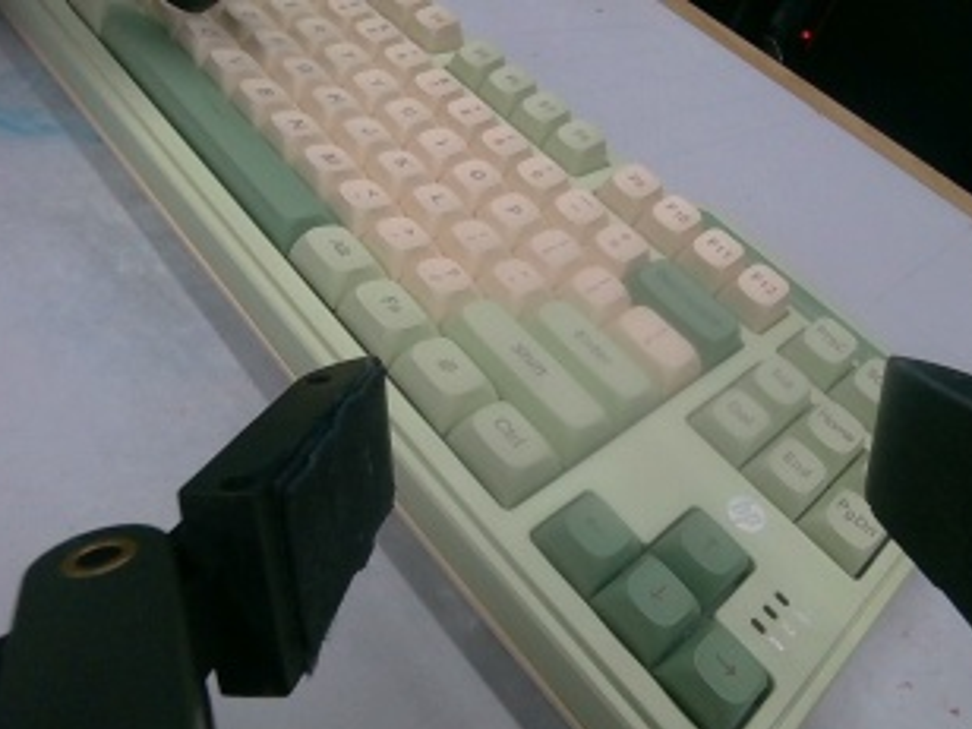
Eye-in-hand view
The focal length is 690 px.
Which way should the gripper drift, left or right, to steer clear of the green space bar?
right

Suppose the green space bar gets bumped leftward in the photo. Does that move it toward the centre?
no

